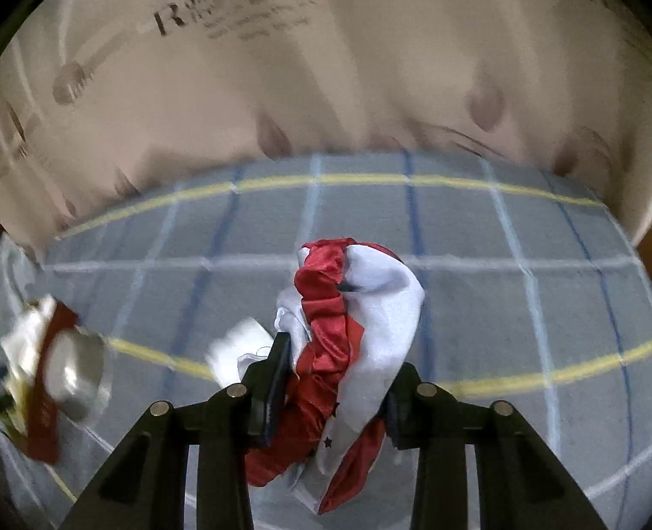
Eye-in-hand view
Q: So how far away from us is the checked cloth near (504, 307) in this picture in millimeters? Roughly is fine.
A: 170 millimeters
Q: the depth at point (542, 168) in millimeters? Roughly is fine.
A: 265 millimeters
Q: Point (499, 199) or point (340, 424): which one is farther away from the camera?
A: point (499, 199)
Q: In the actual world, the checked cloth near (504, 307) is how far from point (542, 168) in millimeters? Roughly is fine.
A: 261 millimeters
